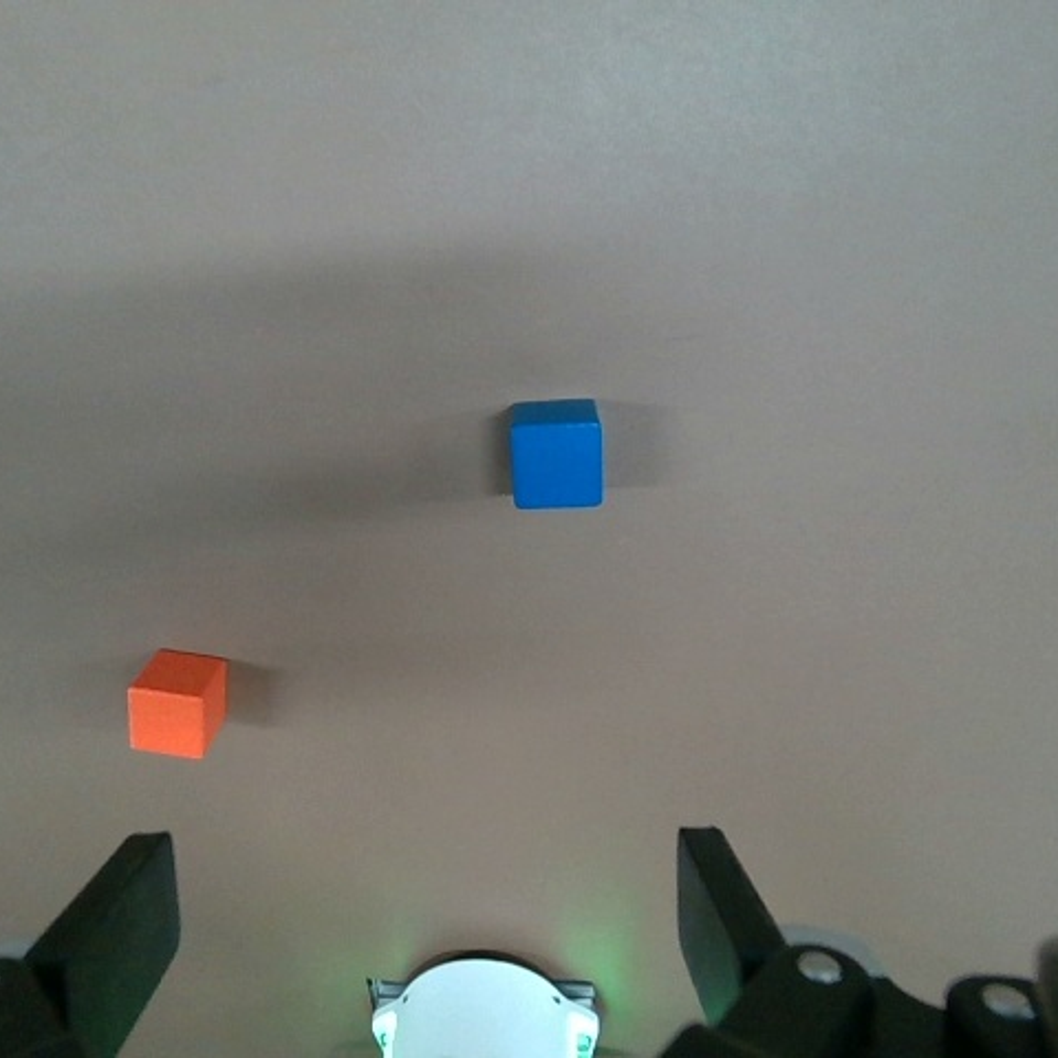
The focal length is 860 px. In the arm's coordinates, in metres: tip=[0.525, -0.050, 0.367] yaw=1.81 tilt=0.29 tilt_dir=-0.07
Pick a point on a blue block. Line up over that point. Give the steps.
Blue block: pixel (554, 435)
Spot straight below the gripper: (515, 393)
Offset right in the image ~ 0.024 m
Offset up in the image ~ -0.013 m
Image right, in the arm's axes = (cos(yaw), sin(yaw)) = (cos(1.81), sin(1.81)) = (-0.237, 0.972)
Image up, in the arm's axes = (-sin(yaw), cos(yaw)) = (-0.972, -0.237)
Move = offset right * image right + offset up * image up = 0.024 * (-0.237, 0.972) + (-0.013) * (-0.972, -0.237) = (0.007, 0.026) m
New position = tip + move = (0.525, -0.050) + (0.007, 0.026) = (0.532, -0.024) m
Length of the move = sqrt(0.007**2 + 0.026**2) = 0.027 m
Lined up before moving (within 0.02 m)? 0.027 >= 0.02, so no
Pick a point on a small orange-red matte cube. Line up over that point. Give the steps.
Small orange-red matte cube: pixel (177, 699)
Spot straight below the gripper: (515, 393)
Offset right in the image ~ -0.214 m
Offset up in the image ~ -0.190 m
Image right, in the arm's axes = (cos(yaw), sin(yaw)) = (cos(1.81), sin(1.81)) = (-0.237, 0.972)
Image up, in the arm's axes = (-sin(yaw), cos(yaw)) = (-0.972, -0.237)
Move = offset right * image right + offset up * image up = -0.214 * (-0.237, 0.972) + (-0.190) * (-0.972, -0.237) = (0.235, -0.163) m
New position = tip + move = (0.525, -0.050) + (0.235, -0.163) = (0.760, -0.213) m
Length of the move = sqrt(0.235**2 + (-0.163)**2) = 0.286 m
Lined up before moving (within 0.02 m)? 0.286 >= 0.02, so no
